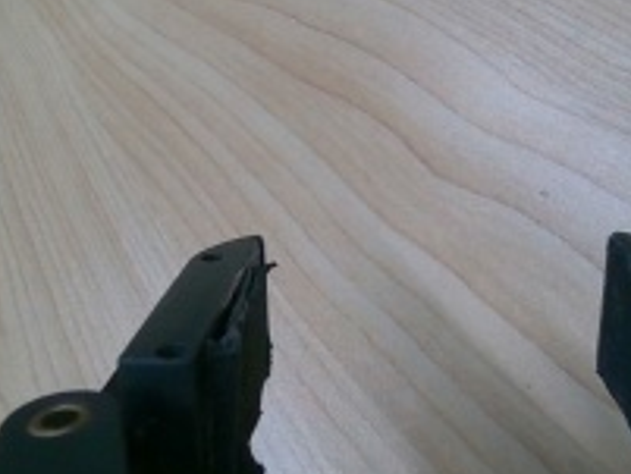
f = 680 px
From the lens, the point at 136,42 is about 21.8 cm away.
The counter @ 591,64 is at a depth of 14.8 cm.
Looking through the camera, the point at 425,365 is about 13.2 cm away.
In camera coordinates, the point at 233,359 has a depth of 7.6 cm.
